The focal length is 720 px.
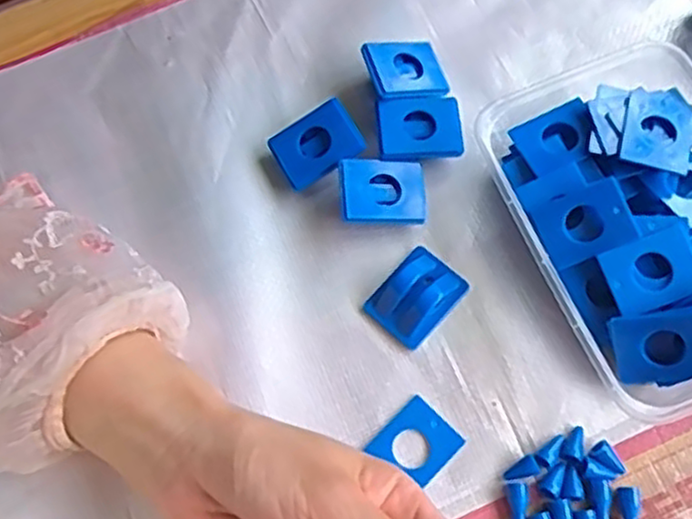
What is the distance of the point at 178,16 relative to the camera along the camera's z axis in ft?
1.402

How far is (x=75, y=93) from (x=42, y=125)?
2.6 cm

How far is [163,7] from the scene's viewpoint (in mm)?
429

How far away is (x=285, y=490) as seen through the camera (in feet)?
0.880

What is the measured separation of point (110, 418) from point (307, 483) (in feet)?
0.296

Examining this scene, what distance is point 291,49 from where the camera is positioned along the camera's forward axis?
1.358 feet

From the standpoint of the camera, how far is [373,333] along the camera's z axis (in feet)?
1.172

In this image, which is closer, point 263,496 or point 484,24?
point 263,496

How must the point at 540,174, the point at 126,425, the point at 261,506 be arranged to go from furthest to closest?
the point at 540,174 > the point at 126,425 > the point at 261,506

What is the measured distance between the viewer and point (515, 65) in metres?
0.403

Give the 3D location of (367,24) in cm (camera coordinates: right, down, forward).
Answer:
(1.2, -13.7, 41.8)

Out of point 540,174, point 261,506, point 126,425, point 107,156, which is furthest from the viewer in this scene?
point 107,156

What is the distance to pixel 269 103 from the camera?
0.400 metres

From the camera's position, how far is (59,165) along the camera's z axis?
0.398 metres

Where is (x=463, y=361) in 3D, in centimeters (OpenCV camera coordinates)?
(5.7, 5.0, 34.8)

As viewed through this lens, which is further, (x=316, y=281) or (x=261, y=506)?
(x=316, y=281)

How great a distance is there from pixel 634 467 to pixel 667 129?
0.532 ft

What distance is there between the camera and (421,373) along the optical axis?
1.144 feet

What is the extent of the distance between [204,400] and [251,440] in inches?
1.20

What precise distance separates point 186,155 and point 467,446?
0.210 metres

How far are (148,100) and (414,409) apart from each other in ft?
0.740

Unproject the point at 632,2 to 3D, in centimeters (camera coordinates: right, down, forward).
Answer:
(16.5, -14.8, 41.3)

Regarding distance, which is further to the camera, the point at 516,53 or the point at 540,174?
the point at 516,53
